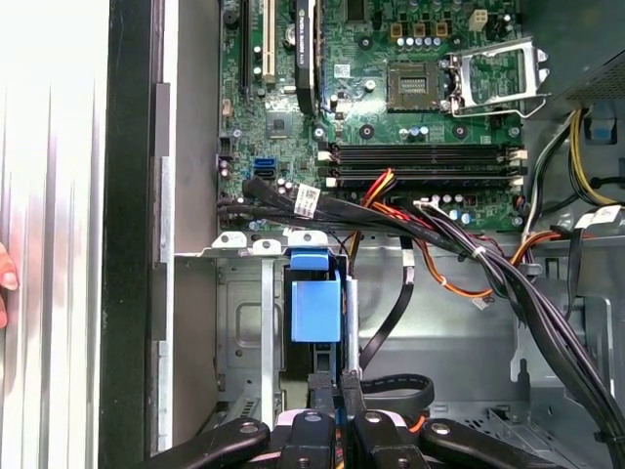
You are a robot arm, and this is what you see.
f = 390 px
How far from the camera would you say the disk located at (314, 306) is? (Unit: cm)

16.7 cm

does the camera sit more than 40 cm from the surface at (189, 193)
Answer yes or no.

No

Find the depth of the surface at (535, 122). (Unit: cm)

31.9 cm

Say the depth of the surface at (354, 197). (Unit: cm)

30.2 cm

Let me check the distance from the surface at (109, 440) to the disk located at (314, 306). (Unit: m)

0.096 m

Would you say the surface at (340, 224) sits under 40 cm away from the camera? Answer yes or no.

Yes

